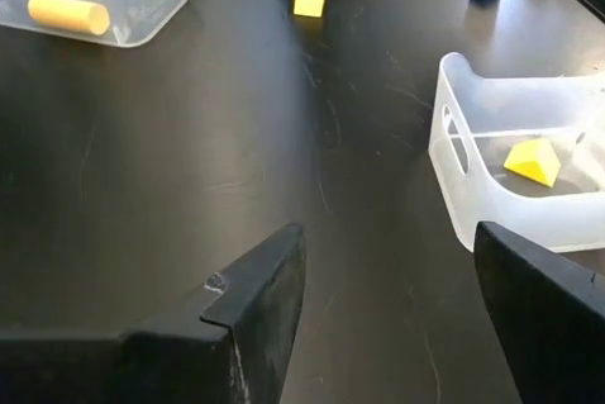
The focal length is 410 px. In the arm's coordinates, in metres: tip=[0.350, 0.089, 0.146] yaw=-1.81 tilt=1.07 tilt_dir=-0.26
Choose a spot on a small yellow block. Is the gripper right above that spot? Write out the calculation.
Small yellow block: pixel (533, 162)
Going straight down, the gripper lands at: (365, 395)
Offset right in the picture ~ 0.138 m
Offset up in the picture ~ 0.172 m
Picture right, in the arm's axes = (cos(yaw), sin(yaw)) = (cos(-1.81), sin(-1.81)) = (-0.237, -0.972)
Picture up, in the arm's axes = (-sin(yaw), cos(yaw)) = (0.972, -0.237)
Move = offset right * picture right + offset up * picture up = 0.138 * (-0.237, -0.972) + 0.172 * (0.972, -0.237) = (0.134, -0.175) m
Goal = tip + move = (0.350, 0.089) + (0.134, -0.175) = (0.484, -0.086) m
Distance to move = sqrt(0.134**2 + (-0.175)**2) = 0.220 m
Lined up (within 0.02 m)? 0.220 >= 0.02, so no
